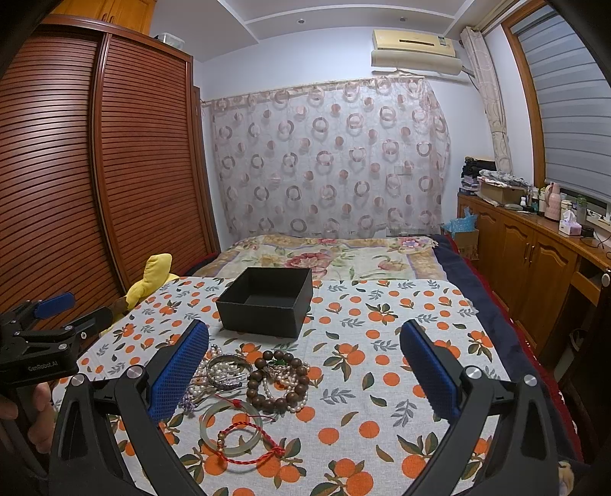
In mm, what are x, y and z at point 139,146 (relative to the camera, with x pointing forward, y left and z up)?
(826, 783, 529)

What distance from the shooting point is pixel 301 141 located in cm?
202.0

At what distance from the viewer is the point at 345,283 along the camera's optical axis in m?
0.478

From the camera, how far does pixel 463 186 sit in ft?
6.015

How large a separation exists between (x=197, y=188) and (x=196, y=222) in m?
0.218

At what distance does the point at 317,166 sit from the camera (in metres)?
2.088

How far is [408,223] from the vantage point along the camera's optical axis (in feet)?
6.886

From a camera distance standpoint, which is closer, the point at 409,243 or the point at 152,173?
the point at 152,173

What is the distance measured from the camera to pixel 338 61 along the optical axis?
164.8 centimetres

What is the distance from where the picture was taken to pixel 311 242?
1593mm

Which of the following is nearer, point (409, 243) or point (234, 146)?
point (409, 243)

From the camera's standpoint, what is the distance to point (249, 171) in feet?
7.235

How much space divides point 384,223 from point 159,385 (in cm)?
229.7

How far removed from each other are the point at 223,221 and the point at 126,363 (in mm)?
2323

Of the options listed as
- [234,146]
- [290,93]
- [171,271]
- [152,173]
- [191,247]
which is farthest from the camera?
[234,146]

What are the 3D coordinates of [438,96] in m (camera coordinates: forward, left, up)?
(1.569, -1.280, 1.537)

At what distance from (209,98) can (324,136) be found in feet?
4.442

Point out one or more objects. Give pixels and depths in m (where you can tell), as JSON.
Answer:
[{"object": "open black square cardboard box", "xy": [268, 306]}, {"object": "pale green jade bangle", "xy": [230, 429]}, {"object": "red braided cord bracelet", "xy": [248, 438]}, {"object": "worktop", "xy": [382, 366], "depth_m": 0.267}, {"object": "dark brown wooden bead bracelet", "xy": [277, 380]}]
